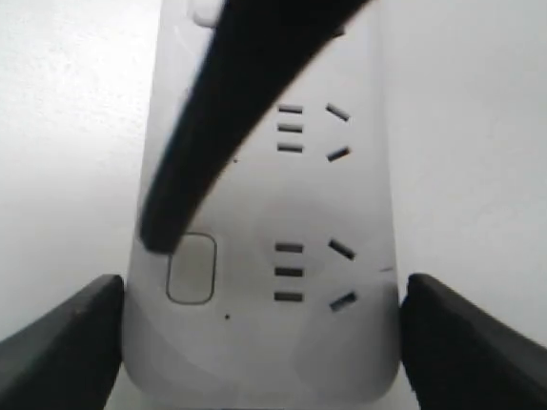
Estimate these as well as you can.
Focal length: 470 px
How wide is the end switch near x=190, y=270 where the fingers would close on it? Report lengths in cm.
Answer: 1.1 cm
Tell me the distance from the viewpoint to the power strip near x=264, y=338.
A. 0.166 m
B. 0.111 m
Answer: B.
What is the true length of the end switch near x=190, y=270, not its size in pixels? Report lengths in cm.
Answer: 1.7 cm
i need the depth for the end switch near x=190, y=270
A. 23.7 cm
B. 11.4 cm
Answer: B.
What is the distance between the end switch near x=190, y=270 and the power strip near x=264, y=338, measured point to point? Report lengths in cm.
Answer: 2.4 cm
